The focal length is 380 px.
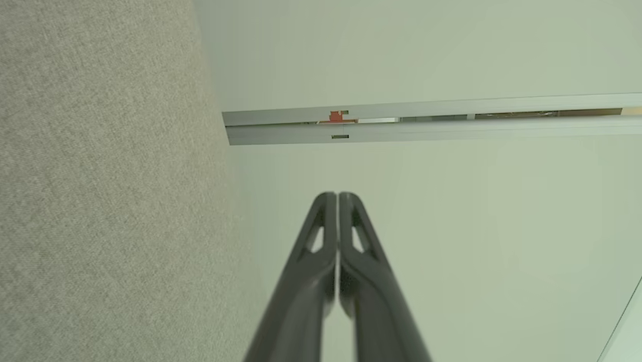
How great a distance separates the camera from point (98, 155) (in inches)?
8.25

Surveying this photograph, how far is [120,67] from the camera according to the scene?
231 millimetres

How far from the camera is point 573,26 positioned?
593mm

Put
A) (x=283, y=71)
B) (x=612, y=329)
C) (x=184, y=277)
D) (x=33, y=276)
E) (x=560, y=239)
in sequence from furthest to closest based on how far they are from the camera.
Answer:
(x=612, y=329)
(x=560, y=239)
(x=283, y=71)
(x=184, y=277)
(x=33, y=276)

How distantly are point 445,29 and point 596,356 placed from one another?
3.202 ft

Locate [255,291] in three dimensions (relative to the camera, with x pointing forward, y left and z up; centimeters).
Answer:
(50.4, 8.7, -14.8)

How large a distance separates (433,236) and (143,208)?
0.700 metres

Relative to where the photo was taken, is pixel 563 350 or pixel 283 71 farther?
pixel 563 350

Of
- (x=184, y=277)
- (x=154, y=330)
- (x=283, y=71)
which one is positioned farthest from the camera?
(x=283, y=71)

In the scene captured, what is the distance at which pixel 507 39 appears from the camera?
616 mm

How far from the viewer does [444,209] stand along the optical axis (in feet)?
2.610

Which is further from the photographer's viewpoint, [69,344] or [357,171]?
[357,171]

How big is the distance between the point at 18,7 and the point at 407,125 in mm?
630

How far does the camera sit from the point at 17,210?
0.160 metres

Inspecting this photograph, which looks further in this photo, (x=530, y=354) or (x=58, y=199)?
(x=530, y=354)

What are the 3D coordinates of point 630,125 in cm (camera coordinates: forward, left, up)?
(65.2, -55.6, 9.9)

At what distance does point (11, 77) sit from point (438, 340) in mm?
1081

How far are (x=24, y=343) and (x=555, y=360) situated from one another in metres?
1.233

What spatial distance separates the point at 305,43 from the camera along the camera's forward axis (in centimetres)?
66.4

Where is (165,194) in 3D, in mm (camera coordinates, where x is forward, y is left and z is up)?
(277, 114, -10)

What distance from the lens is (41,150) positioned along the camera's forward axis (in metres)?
0.173

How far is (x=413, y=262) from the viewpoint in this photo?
87.8cm

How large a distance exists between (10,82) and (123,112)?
75 millimetres
